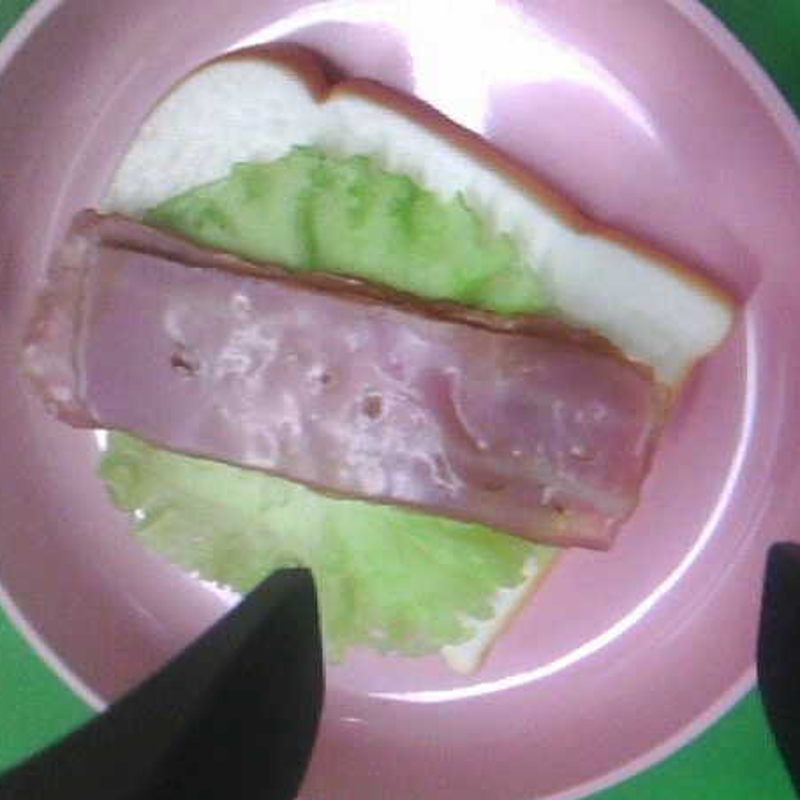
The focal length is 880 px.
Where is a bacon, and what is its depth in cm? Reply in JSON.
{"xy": [344, 386], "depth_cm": 19.0}
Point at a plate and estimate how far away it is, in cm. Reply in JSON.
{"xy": [635, 104], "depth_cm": 18.9}
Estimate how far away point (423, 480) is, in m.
0.191
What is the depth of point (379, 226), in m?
0.182
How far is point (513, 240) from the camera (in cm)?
18.0
